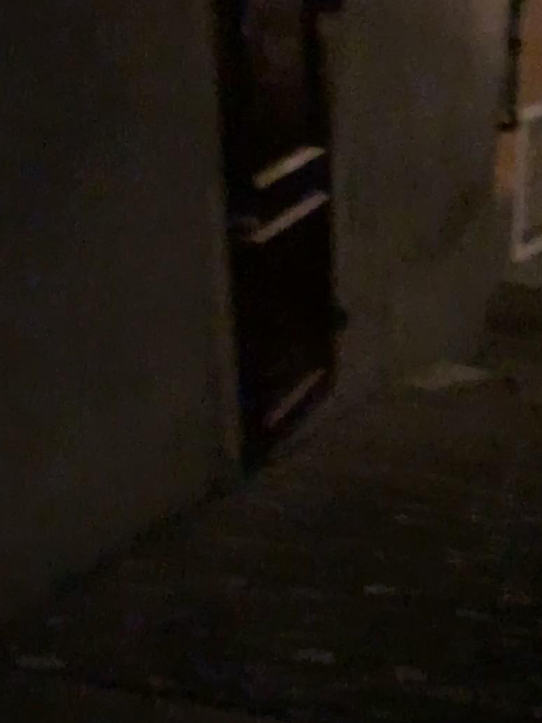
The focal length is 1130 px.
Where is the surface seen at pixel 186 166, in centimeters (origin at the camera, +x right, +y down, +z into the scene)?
(-26, -61, 360)

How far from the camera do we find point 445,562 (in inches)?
137

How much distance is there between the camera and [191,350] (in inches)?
150

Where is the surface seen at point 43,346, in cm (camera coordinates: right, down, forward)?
(-59, -4, 296)

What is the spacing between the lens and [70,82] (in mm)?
2942

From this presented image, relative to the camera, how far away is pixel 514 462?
4.61 meters

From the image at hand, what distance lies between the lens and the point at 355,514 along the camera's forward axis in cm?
388

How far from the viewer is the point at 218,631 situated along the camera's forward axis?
2.92m

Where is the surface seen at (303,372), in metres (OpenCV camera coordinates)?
(0.13, 0.05, 4.67)

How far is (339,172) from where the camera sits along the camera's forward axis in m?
4.91

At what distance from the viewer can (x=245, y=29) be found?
12.6 feet

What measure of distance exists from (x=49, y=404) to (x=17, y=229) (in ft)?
1.59

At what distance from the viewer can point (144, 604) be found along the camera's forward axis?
3081mm
